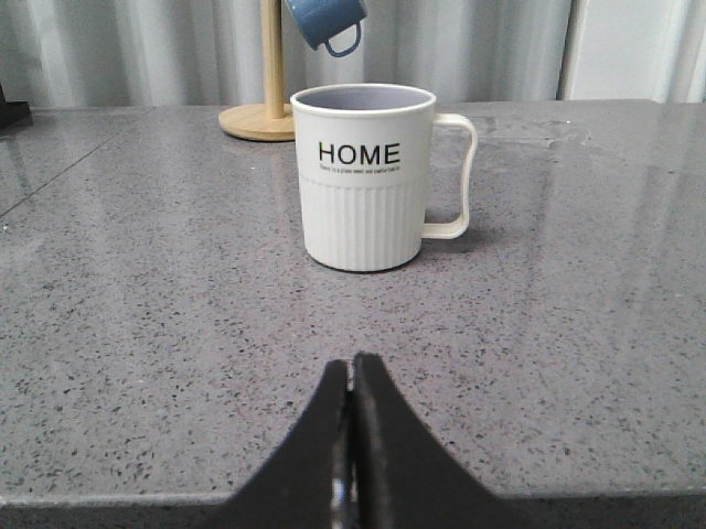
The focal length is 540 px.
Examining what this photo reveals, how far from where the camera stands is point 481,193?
44.5cm

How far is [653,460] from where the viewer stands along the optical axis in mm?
201

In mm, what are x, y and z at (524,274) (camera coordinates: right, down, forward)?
(104, 14, 323)

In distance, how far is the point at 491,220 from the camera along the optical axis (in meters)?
0.39

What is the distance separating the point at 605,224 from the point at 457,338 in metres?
0.19

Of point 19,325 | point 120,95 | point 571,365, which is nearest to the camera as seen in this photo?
point 571,365

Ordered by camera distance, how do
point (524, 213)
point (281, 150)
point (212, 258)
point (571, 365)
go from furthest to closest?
1. point (281, 150)
2. point (524, 213)
3. point (212, 258)
4. point (571, 365)

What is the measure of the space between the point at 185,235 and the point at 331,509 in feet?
1.09

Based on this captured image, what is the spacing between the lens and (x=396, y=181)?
30.0cm

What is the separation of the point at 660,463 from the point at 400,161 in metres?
0.18

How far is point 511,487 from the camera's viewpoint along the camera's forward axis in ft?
0.62

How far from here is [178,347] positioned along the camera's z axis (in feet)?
0.86

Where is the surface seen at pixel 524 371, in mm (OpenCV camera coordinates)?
(79, 54, 245)

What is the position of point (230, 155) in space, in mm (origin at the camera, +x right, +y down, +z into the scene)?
(-118, -95, 537)

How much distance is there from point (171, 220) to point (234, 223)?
4.6 centimetres

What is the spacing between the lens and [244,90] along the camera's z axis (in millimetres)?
761

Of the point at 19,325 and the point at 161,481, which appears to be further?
the point at 19,325

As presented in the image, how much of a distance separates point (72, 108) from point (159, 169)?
0.31 m

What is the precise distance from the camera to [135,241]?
36.3 cm

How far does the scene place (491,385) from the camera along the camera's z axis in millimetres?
237

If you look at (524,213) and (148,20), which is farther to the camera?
(148,20)

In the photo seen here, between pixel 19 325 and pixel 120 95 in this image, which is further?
pixel 120 95

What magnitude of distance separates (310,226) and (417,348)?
107 mm
